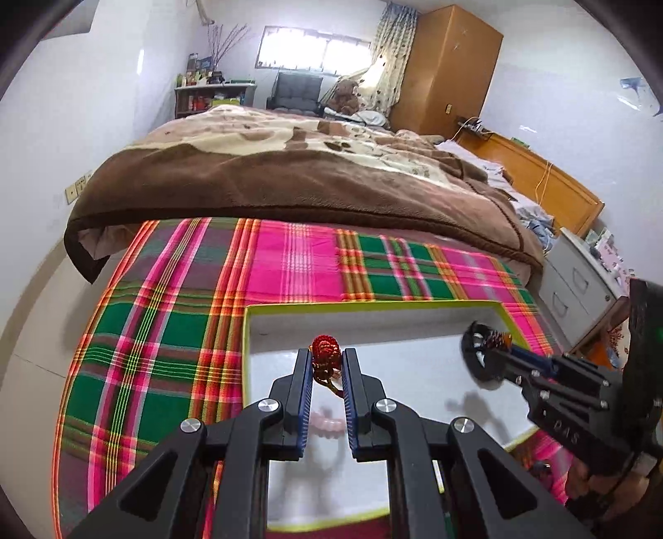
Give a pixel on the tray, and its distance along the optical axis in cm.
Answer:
[375,306], 21.2 cm

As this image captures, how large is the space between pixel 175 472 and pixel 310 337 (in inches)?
6.55

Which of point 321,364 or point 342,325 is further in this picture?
point 342,325

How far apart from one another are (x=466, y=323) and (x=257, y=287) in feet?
0.744

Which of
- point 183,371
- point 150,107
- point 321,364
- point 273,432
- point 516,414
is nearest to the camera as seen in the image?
point 273,432

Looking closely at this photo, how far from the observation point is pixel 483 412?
183 millimetres

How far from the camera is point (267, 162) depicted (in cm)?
60.3

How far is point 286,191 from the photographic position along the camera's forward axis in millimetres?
575

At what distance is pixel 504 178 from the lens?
1.318m

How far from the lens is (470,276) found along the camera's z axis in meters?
0.338

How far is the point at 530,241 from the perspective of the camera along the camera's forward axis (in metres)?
0.785

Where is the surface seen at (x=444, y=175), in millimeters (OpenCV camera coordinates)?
(543, -537, 1020)

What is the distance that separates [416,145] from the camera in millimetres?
1185

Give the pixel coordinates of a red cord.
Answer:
[327,353]

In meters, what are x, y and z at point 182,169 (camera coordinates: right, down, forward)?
(-0.363, -0.300, 0.505)

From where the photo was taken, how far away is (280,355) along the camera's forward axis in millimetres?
192

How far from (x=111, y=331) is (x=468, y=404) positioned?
1.054 ft

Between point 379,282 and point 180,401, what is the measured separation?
0.229 metres

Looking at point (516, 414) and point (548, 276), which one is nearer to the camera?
point (516, 414)
